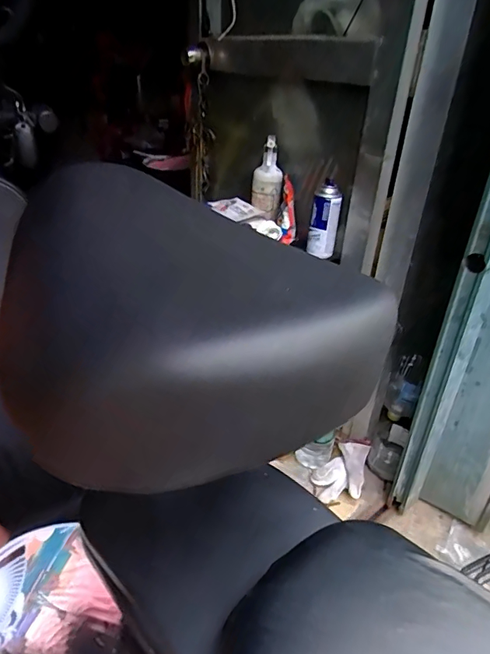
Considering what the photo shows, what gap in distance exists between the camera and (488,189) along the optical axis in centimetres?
72.8

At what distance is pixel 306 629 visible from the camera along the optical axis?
239 millimetres

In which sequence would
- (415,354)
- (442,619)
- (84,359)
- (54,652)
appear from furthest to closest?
(415,354), (54,652), (442,619), (84,359)

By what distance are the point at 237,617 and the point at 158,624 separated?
0.064 m

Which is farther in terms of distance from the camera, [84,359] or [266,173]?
[266,173]

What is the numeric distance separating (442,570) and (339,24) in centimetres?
92.1

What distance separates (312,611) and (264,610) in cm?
2.6

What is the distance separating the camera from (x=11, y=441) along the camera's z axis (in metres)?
0.642

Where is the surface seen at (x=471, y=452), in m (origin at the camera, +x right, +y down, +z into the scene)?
(0.477, 0.264, 0.960)

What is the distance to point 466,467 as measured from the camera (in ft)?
3.231

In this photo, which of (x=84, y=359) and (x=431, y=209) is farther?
(x=431, y=209)

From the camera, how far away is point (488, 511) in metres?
1.019

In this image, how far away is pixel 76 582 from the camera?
1.323ft

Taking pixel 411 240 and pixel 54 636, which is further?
pixel 411 240

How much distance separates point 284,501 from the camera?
362 mm

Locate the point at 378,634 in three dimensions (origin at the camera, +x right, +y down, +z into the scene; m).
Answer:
(0.070, 0.162, 0.241)

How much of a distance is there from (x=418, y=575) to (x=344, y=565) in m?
0.044

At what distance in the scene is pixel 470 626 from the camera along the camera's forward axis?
251 millimetres

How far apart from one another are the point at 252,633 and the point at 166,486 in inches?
4.27

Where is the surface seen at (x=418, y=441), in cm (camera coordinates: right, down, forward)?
(36.8, 24.2, 97.1)

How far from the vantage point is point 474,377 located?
0.909 metres

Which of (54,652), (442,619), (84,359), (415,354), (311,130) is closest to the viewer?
(84,359)

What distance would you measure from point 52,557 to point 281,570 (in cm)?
24.4
